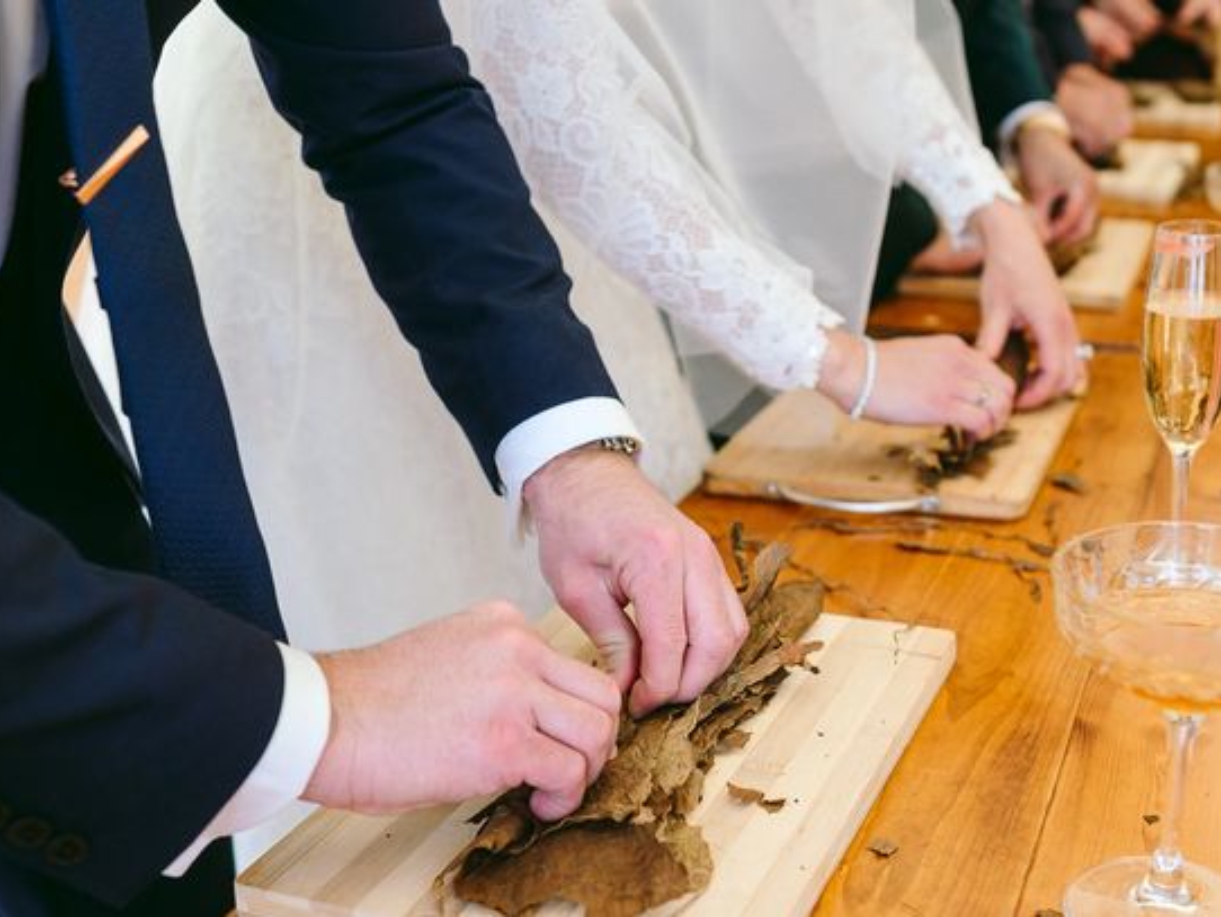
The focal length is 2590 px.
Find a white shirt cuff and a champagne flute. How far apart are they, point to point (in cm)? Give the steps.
White shirt cuff: at (275, 758), depth ≈ 110.8 cm
Champagne flute: at (1190, 336), depth ≈ 144.8 cm
Difference in the image plane ≈ 49.7 cm
Depth difference = 144.8 - 110.8 = 34.0 cm
Straight-line distance = √(difference in the image plane² + depth difference²) = √(49.7² + 34.0²) = 60.2 cm
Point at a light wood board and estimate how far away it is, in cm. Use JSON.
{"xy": [870, 467], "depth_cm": 166.5}
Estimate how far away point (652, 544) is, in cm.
129.7
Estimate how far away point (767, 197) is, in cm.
181.8
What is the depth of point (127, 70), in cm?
127.2
